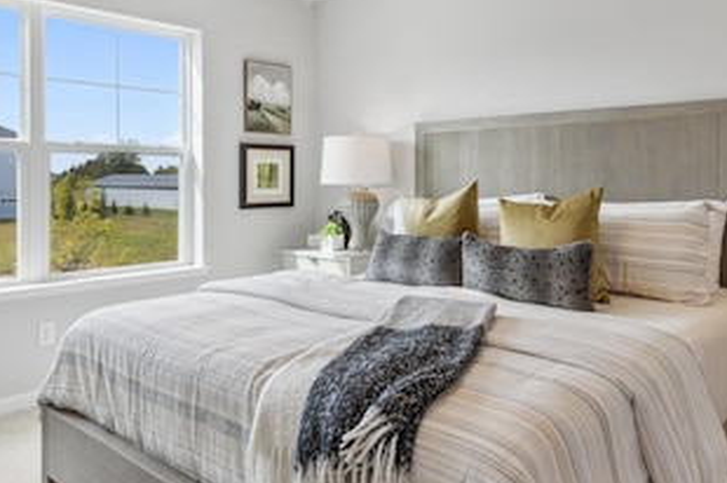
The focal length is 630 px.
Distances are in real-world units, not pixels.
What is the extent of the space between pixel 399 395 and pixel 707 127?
2.13 m

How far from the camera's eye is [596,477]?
1292mm

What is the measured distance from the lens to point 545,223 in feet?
8.37

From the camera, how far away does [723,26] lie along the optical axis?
8.57 feet

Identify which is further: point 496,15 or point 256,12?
point 256,12

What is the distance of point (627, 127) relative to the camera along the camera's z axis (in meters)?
2.92

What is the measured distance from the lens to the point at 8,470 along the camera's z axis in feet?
9.46

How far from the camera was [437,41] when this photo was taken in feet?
12.6

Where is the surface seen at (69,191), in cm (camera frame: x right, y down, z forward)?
(-164, -31, 379)

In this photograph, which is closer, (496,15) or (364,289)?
(364,289)

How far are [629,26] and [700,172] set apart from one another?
0.82m

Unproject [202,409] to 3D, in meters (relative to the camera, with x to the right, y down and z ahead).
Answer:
(-0.42, 0.45, 1.83)

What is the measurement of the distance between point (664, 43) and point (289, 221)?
9.25ft

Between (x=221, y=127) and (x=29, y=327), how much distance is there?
1571mm

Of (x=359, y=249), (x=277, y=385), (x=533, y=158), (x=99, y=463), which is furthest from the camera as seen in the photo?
(x=359, y=249)

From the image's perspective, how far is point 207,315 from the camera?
2.25 m

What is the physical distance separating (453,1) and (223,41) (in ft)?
5.08

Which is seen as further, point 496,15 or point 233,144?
point 233,144

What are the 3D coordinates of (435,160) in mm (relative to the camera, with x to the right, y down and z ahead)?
(463, -514, 3857)

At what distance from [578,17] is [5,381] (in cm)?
350

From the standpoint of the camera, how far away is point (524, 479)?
116 centimetres

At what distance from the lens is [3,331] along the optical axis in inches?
139

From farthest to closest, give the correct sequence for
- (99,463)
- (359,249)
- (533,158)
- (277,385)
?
(359,249) → (533,158) → (99,463) → (277,385)
